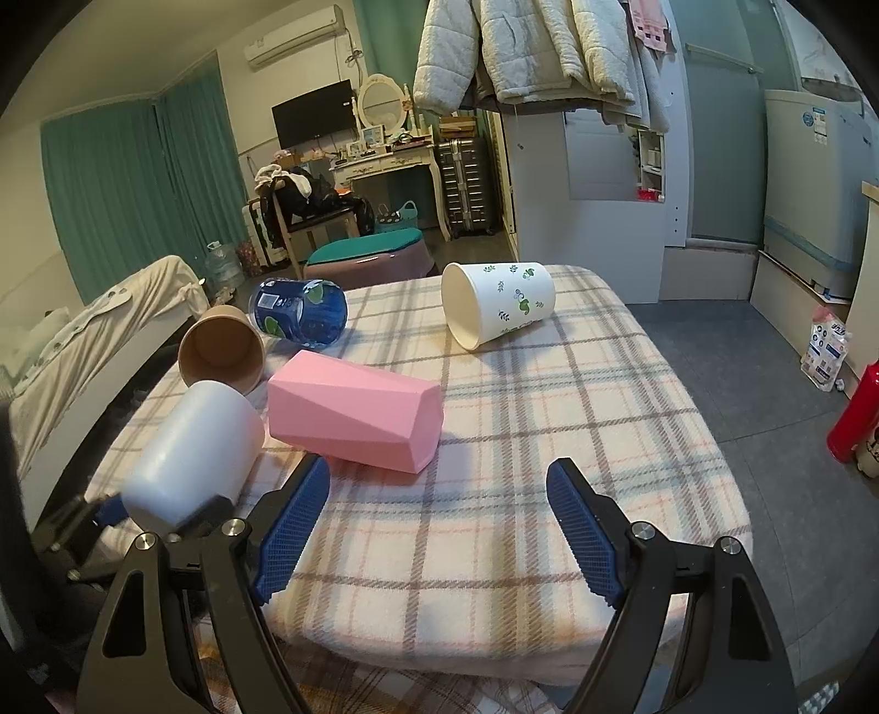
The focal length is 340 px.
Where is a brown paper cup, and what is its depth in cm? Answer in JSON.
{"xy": [221, 348], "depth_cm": 32.6}
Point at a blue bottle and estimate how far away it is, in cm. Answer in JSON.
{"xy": [306, 313], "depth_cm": 30.2}
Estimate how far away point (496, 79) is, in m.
0.645
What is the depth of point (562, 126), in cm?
85.5
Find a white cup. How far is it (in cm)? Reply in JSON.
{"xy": [489, 301], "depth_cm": 24.4}
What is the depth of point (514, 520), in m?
0.158
